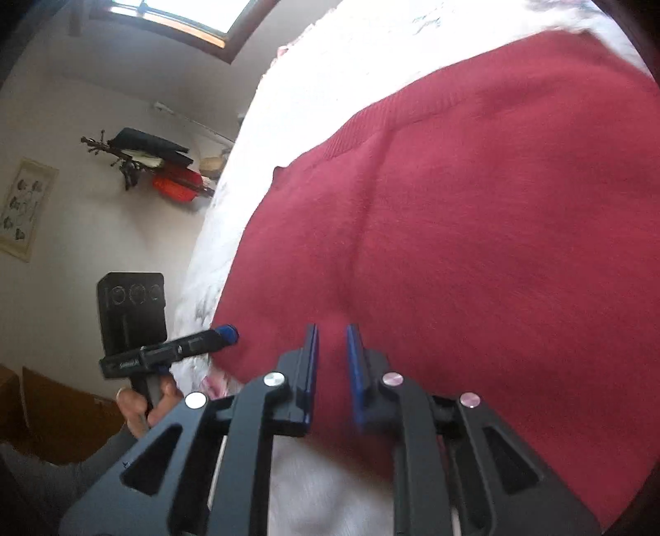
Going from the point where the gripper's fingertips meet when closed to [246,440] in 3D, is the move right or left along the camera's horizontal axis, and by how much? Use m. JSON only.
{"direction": "left", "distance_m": 0.023}

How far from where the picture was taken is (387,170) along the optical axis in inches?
8.09

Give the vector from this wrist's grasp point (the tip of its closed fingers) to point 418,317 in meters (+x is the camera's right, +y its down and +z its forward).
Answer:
(0.053, -0.007, 0.022)

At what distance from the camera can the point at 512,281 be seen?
0.372 feet

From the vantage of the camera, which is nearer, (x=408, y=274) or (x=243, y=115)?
(x=408, y=274)

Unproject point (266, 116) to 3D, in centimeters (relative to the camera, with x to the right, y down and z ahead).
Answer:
(-20.5, -48.4, 68.4)

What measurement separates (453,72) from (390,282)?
8.17 inches

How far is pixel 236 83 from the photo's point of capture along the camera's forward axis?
5.317ft

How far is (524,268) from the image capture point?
109 millimetres

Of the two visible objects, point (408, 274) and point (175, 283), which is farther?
point (175, 283)

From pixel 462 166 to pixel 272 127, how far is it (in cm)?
60.0

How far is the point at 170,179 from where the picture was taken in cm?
203.4

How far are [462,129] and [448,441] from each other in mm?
197

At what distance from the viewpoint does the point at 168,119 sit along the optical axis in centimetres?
207.1

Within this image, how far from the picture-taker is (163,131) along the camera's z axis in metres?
2.076

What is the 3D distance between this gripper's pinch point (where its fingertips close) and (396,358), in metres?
0.050

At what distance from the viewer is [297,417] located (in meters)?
0.072

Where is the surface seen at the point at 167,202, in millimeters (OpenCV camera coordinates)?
(-1721, -712, 2230)

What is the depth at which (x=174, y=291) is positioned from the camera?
231.8 cm

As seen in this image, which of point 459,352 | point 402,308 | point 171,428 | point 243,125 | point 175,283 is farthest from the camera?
point 175,283

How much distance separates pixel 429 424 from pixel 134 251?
2.852m

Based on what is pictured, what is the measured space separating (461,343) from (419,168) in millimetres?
133

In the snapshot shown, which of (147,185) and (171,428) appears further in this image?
(147,185)

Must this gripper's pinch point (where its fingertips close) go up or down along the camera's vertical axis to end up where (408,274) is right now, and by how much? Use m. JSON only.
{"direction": "up", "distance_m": 0.034}

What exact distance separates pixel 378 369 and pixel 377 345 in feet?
0.223

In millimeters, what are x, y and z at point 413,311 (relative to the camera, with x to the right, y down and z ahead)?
(51, 26, 155)

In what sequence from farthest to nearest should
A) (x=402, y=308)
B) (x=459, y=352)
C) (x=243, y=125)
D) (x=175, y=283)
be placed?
1. (x=175, y=283)
2. (x=243, y=125)
3. (x=402, y=308)
4. (x=459, y=352)
